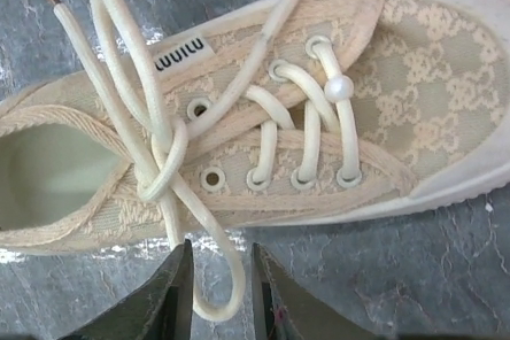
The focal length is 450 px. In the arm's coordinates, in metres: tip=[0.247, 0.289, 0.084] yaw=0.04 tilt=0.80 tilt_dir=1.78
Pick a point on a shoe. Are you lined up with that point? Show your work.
Shoe: at (381, 92)
Spot straight below the gripper: (229, 251)
Gap right in the image ≈ 0.056 m
Gap up in the image ≈ 0.058 m
Image right, in the arm's axes = (cos(yaw), sin(yaw)) = (cos(0.04), sin(0.04)) = (0.999, 0.040)
Image up, in the arm's axes = (-sin(yaw), cos(yaw)) = (-0.040, 0.999)
Move = gap right × image right + gap up × image up = 0.056 × (0.999, 0.040) + 0.058 × (-0.040, 0.999) = (0.054, 0.060) m
Target = tip + move = (0.247, 0.289) + (0.054, 0.060) = (0.301, 0.349) m
Length of the move = √(0.054² + 0.060²) = 0.081 m
Lined up (within 0.02 m)? 0.081 ≥ 0.02, so no
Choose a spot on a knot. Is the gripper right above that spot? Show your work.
Knot: at (169, 164)
Spot straight below the gripper: (229, 251)
Gap right in the image ≈ -0.013 m
Gap up in the image ≈ 0.032 m
Image right, in the arm's axes = (cos(yaw), sin(yaw)) = (cos(0.04), sin(0.04)) = (0.999, 0.040)
Image up, in the arm's axes = (-sin(yaw), cos(yaw)) = (-0.040, 0.999)
Move = gap right × image right + gap up × image up = -0.013 × (0.999, 0.040) + 0.032 × (-0.040, 0.999) = (-0.014, 0.031) m
Target = tip + move = (0.247, 0.289) + (-0.014, 0.031) = (0.233, 0.320) m
Length of the move = √((-0.014)² + 0.031²) = 0.034 m
Lined up (within 0.02 m)? 0.034 ≥ 0.02, so no
